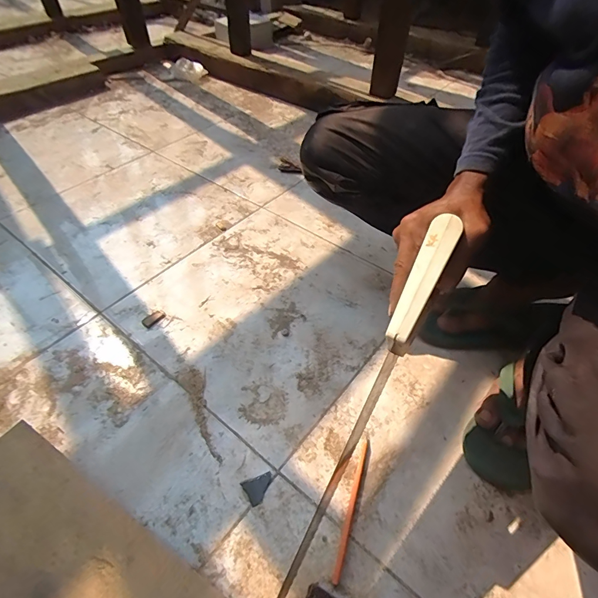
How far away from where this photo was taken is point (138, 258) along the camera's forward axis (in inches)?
28.00

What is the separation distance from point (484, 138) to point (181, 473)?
50.9 cm

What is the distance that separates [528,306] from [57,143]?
1.249 metres

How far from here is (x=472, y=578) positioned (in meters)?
0.389

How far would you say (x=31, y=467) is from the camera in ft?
1.317

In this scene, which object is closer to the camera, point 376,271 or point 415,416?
point 415,416

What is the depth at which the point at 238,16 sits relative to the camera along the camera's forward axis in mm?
1226

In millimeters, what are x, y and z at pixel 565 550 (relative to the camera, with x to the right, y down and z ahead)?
(293, 275, 404)

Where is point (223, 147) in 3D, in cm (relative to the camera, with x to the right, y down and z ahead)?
(-20.7, -41.4, 100.8)

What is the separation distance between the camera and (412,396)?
0.529 metres

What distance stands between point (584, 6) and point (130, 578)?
1.696ft

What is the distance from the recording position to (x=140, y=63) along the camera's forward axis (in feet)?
4.845

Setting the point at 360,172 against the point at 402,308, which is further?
the point at 360,172

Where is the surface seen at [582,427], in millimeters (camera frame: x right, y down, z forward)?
(151, 69, 196)

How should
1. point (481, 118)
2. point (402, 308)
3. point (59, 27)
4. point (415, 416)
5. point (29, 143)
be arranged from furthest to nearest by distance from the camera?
point (59, 27)
point (29, 143)
point (415, 416)
point (481, 118)
point (402, 308)

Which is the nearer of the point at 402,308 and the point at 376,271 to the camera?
the point at 402,308

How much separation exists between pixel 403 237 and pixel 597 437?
0.702 feet

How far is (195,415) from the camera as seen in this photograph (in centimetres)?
50.7

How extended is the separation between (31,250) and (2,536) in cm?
54.8

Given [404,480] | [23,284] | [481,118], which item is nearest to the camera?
[481,118]

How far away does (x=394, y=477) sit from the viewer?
1.496 feet

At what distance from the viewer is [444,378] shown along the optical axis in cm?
54.6

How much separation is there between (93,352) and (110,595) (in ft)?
1.107
